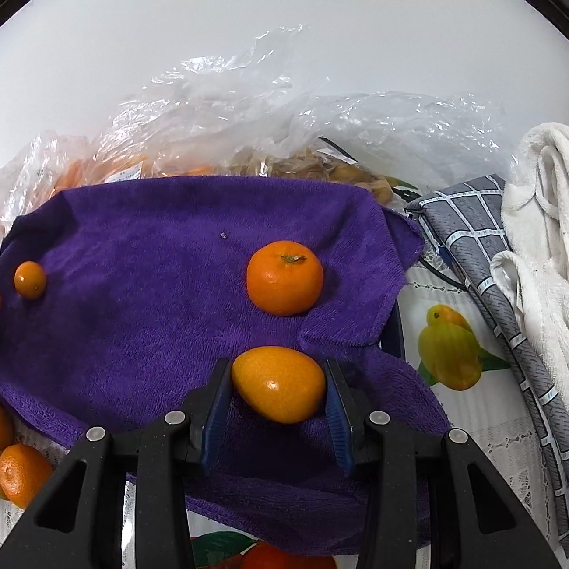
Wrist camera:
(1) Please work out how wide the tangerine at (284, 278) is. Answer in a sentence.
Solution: For the tangerine at (284, 278), the width is 4.1 cm.
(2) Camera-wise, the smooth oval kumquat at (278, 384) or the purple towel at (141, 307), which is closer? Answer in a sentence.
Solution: The smooth oval kumquat at (278, 384) and the purple towel at (141, 307) differ in depth, and the closer of them is the smooth oval kumquat.
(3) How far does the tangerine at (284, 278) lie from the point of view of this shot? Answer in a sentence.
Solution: The photo places the tangerine at (284, 278) at a depth of 13.3 cm.
